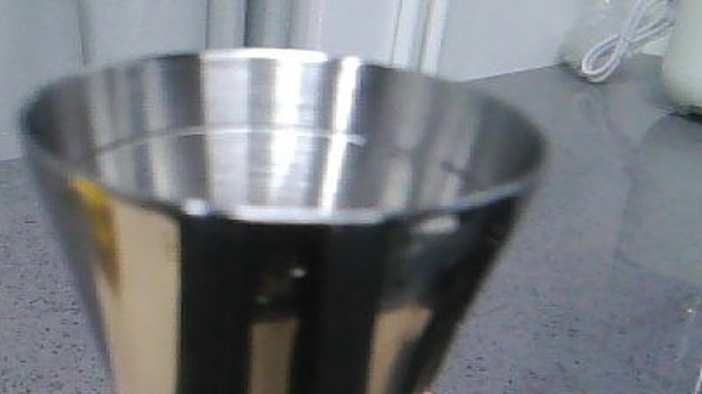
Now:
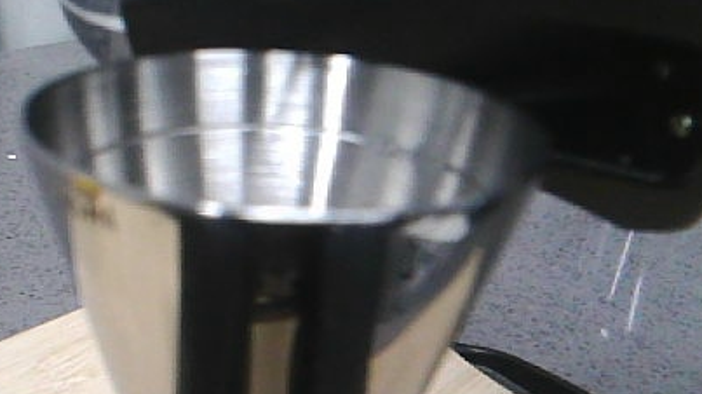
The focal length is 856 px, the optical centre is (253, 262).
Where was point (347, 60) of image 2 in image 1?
moved
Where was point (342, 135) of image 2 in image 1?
moved
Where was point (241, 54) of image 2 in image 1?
moved
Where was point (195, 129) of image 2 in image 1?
moved
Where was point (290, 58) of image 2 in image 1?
moved
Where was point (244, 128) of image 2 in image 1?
moved
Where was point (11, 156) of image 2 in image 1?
hidden
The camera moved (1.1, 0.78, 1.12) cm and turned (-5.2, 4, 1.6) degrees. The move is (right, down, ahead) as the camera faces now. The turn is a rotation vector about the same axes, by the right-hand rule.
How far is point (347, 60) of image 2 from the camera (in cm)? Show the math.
Match in image 1: it moved, so can't triangulate
Estimated depth ~ 10.0 cm
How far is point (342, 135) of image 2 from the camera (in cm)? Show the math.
Match in image 1: it moved, so can't triangulate
Estimated depth ~ 10.2 cm
